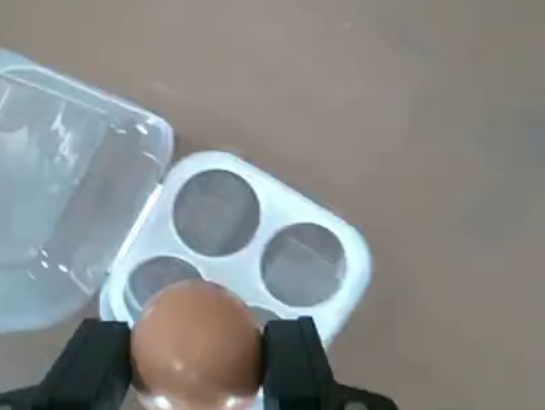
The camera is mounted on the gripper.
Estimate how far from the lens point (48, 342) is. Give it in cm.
Somewhere near 27.0 cm.
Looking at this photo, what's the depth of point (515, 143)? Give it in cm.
26.8 cm from the camera.
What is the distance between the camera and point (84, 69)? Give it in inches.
I'd estimate 9.7 in.
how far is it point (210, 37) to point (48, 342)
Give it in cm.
Around 18.1 cm.
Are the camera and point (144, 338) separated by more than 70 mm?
Yes
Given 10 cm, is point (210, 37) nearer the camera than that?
No
